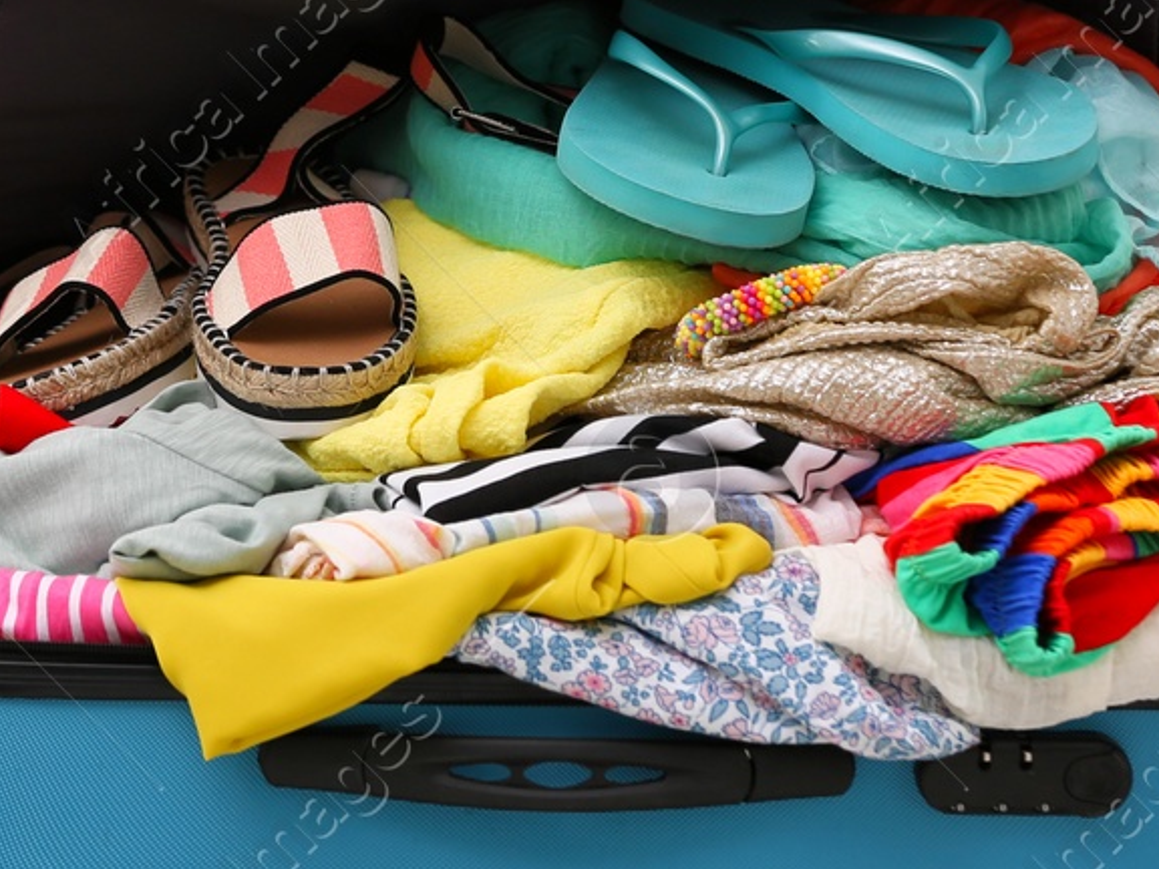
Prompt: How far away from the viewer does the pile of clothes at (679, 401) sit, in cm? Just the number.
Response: 126.5

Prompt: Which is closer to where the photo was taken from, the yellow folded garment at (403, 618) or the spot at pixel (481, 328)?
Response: yellow folded garment at (403, 618)

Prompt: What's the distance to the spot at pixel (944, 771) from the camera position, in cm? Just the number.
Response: 116.6

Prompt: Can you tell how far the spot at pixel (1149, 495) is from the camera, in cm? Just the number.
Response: 115.1

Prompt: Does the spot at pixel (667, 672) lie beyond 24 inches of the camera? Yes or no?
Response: Yes.

